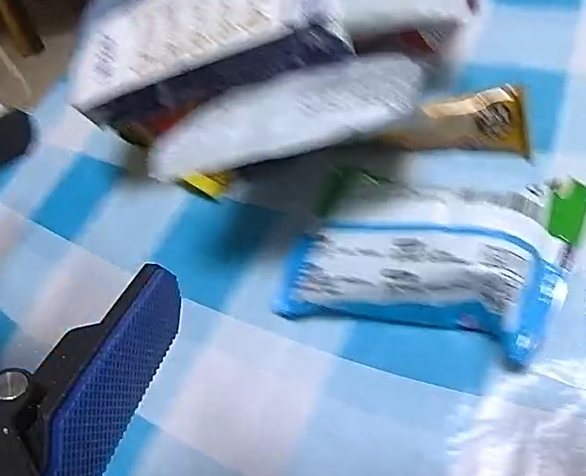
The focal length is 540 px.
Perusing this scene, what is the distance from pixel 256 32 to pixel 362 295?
0.377 ft

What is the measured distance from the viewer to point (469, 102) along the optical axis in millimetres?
218

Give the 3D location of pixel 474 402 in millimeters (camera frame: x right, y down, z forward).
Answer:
(59, 58, 173)

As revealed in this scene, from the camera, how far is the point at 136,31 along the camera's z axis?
243 mm

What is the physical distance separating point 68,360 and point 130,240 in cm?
19.4

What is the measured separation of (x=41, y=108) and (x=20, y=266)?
0.162 m

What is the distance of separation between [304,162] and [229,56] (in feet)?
0.223

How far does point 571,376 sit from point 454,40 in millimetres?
198

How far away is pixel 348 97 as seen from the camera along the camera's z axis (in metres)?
0.177

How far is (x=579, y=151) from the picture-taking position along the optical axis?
0.691 ft

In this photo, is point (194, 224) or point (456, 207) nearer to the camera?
point (456, 207)

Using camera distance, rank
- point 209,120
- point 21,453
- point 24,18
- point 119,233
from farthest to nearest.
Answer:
point 24,18, point 119,233, point 209,120, point 21,453

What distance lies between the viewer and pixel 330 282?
0.197 meters

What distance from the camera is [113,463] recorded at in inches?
8.09

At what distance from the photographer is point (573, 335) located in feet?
0.561

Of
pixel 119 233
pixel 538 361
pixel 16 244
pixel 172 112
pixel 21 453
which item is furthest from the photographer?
pixel 16 244

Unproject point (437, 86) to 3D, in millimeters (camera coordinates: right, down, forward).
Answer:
(74, -77, 263)

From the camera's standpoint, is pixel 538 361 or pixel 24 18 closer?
pixel 538 361

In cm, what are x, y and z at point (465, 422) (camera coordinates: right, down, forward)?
(5.5, 6.5, 17.0)

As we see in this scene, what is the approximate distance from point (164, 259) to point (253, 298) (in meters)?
0.057

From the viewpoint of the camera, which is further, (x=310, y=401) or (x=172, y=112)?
(x=172, y=112)

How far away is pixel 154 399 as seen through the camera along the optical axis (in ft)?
0.711

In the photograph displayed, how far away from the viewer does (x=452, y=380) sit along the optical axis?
18.0 centimetres
